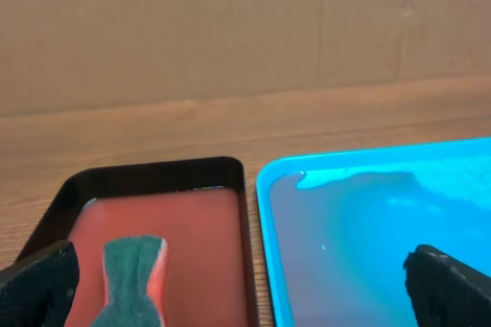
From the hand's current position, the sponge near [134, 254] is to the left.
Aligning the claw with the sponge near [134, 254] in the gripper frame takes 8.9 centimeters to the left and 13.3 centimeters down.
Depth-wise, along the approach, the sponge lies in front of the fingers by 13.5 centimeters.
